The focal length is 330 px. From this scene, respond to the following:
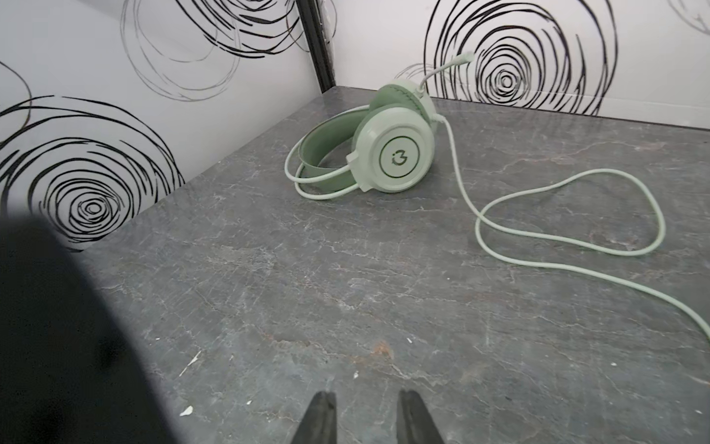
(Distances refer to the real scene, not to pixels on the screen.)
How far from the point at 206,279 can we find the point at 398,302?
0.771 feet

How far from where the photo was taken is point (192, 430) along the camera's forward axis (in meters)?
0.274

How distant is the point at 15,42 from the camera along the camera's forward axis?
17.78 inches

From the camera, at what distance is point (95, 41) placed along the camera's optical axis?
0.509 m

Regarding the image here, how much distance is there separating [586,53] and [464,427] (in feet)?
1.640

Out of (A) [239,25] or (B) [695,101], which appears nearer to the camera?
(B) [695,101]

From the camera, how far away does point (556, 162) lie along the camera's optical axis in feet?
1.313

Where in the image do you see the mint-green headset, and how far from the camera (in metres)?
(395, 152), 0.390 metres

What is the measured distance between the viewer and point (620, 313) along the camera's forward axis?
0.256m

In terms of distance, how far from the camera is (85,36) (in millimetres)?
498

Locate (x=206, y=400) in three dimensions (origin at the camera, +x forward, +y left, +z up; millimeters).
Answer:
(290, 128, -144)

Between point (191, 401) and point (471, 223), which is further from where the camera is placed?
point (471, 223)

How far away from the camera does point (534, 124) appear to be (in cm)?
47.1

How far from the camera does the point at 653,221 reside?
30.8 centimetres

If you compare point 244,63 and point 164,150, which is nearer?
point 164,150

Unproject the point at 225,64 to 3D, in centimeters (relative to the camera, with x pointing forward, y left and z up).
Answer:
(65.2, 25.3, 28.9)

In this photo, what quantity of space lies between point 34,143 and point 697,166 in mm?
853

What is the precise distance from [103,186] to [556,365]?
67.5cm
